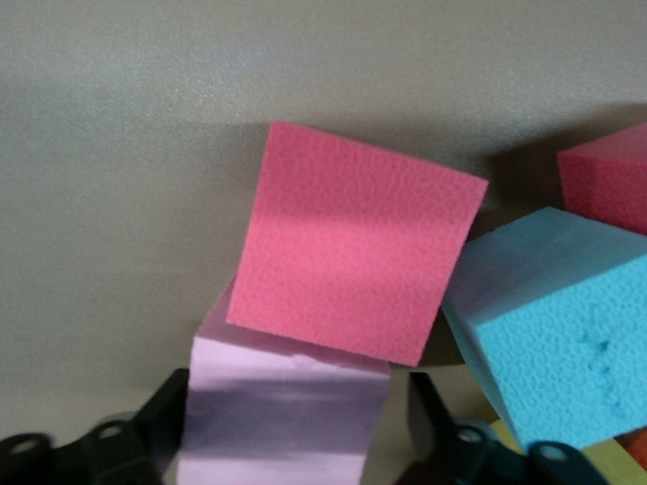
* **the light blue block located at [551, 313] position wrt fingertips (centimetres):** right 7.6, then up 4.7, then back 4.6
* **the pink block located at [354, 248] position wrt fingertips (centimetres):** right 1.8, then up 6.7, then back 5.1
